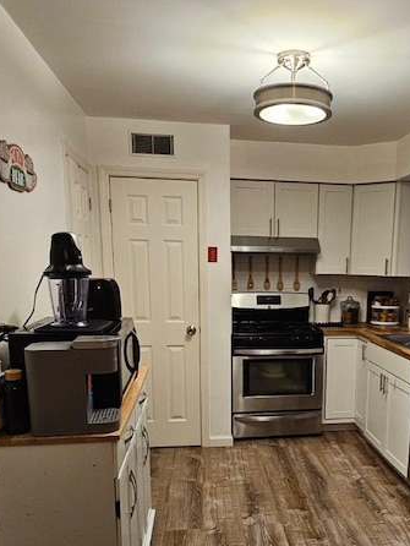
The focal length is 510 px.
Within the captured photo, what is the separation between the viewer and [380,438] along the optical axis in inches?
139

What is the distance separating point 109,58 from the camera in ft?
9.16

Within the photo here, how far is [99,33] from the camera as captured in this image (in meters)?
2.51

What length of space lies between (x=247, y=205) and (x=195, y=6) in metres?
2.25

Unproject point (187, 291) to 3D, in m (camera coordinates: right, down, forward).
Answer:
(-0.12, 0.17, 3.96)

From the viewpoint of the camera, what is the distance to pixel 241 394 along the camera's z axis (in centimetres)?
397

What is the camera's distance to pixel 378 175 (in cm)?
428

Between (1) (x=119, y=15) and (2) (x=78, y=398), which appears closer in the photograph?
(2) (x=78, y=398)

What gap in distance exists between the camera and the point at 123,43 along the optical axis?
8.53 feet

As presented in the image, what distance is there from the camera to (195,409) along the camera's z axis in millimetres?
3962

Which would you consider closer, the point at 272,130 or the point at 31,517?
the point at 31,517

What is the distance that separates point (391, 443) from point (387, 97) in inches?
87.7

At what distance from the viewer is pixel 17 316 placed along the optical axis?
2240 millimetres

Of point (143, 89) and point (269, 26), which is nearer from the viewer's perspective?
point (269, 26)

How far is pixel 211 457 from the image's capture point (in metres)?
3.72

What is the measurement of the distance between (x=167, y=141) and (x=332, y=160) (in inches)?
55.2

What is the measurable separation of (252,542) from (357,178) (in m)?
3.08

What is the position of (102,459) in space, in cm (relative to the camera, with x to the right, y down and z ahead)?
(-35, 64, 171)

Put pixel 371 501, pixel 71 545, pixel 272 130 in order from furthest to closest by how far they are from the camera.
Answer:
pixel 272 130 > pixel 371 501 > pixel 71 545

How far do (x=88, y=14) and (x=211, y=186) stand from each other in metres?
1.73

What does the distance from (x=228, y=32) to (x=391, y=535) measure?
2.59m

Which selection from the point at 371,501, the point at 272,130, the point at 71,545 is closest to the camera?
the point at 71,545

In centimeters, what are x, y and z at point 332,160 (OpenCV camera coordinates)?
(109, -91, 440)
